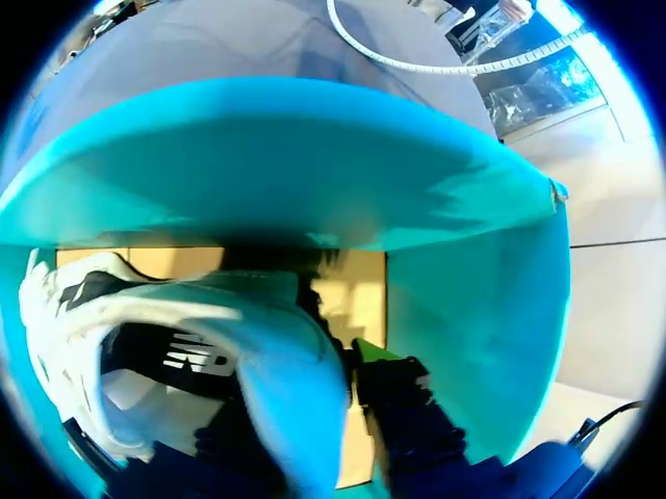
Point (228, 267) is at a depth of 14.4 centimetres.
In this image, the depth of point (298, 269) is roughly 15.5 centimetres.
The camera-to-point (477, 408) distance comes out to 6.8 centimetres.
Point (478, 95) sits 24.7 centimetres from the camera.
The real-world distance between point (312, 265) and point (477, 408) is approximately 13.9 centimetres.
